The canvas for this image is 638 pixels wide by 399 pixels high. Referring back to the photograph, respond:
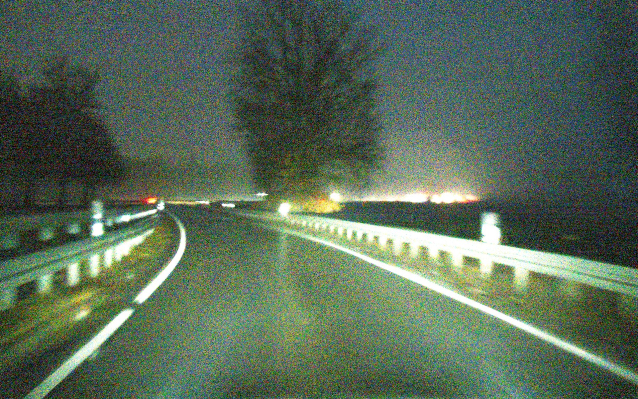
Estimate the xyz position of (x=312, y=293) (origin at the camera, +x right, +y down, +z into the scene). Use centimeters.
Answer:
(-18, 149, 863)

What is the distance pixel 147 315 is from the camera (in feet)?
23.8

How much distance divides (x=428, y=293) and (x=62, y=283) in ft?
20.3

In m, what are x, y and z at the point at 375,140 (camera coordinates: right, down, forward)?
(3.37, -3.50, 35.09)

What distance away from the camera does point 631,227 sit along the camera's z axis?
12.1m

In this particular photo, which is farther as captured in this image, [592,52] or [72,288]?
[592,52]

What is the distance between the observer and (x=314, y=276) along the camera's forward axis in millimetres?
10711

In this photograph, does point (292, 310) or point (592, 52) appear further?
point (592, 52)

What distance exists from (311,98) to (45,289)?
26.6 meters

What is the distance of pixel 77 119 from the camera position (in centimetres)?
3352

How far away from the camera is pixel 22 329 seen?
5651mm

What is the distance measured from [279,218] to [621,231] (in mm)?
24639

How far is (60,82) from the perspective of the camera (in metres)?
33.6

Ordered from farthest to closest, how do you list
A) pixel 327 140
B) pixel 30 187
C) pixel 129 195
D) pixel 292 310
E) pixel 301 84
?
pixel 30 187
pixel 327 140
pixel 301 84
pixel 129 195
pixel 292 310

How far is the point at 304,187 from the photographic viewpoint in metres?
35.2

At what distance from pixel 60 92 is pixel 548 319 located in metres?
33.6

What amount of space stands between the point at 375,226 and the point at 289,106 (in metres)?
17.8

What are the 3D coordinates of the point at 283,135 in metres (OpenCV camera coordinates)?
(-2.84, -4.04, 37.27)

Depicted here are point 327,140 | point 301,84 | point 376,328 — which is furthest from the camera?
point 327,140

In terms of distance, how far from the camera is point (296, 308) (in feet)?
24.9

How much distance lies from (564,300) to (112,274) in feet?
27.5

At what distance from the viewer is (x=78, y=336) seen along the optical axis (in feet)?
21.0
